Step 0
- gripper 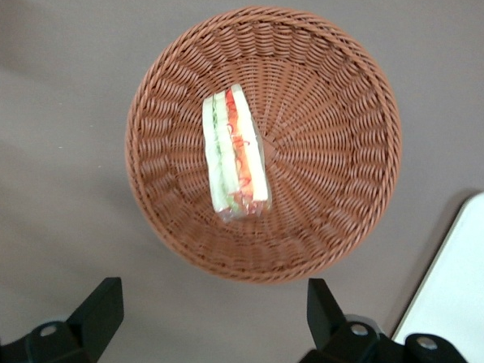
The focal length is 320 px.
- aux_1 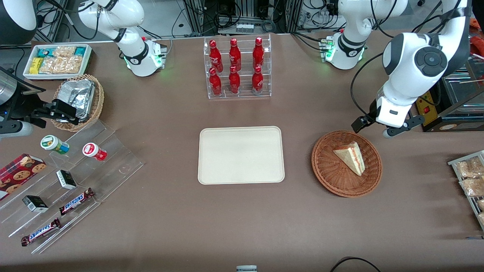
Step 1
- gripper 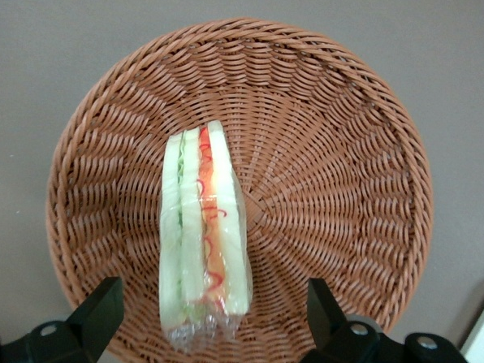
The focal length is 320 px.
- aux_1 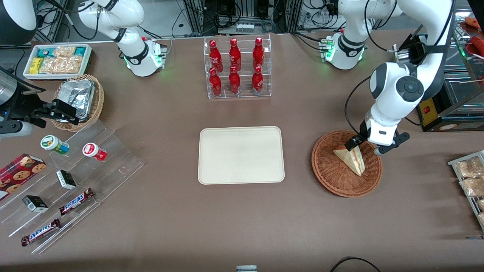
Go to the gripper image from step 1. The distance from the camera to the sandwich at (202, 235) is 18.6 centimeters.
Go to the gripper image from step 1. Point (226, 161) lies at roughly 21.8 centimeters from the camera.
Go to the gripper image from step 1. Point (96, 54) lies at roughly 27.4 centimeters from the camera.
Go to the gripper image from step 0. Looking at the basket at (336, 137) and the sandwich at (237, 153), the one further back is the basket.
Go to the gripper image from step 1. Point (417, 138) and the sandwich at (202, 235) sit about 17.6 centimeters from each other.
